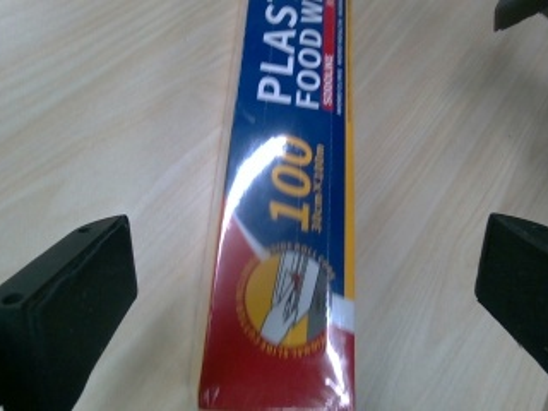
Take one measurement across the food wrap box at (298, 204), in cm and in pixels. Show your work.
Actual size ≈ 5.0 cm
Opposite edges: (221, 204), (351, 204)
Apparent size = 351 − 221 = 130 px
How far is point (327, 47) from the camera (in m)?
0.162
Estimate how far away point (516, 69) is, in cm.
27.7
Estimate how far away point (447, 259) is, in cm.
21.1
